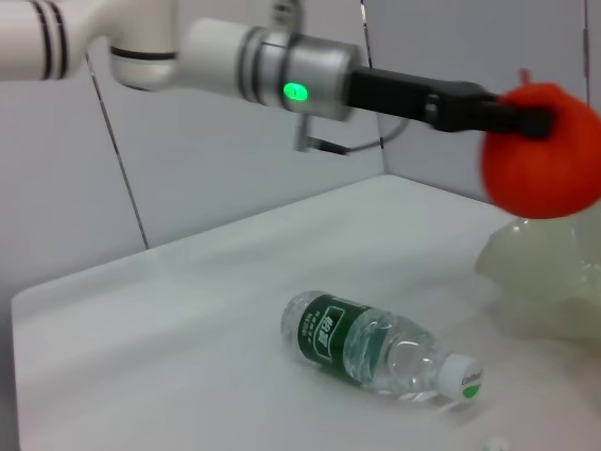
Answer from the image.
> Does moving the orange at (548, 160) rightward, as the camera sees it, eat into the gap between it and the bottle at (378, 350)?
No
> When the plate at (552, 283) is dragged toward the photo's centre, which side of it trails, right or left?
Right
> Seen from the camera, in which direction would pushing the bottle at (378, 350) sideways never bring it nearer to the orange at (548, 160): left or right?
Left
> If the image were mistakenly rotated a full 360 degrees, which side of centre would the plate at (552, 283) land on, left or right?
Right
